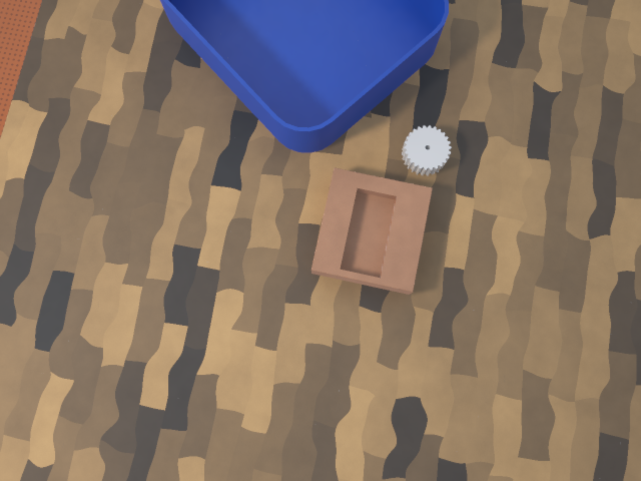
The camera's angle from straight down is 11 deg.
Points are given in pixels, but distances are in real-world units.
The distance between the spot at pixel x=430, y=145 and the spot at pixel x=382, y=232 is 11 cm.
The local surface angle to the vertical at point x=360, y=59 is 90 deg.
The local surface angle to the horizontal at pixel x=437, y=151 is 0 deg.
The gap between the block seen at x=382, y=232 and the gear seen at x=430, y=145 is 2 cm.
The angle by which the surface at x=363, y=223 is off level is 0 deg.
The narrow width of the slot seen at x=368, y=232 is 4 cm.
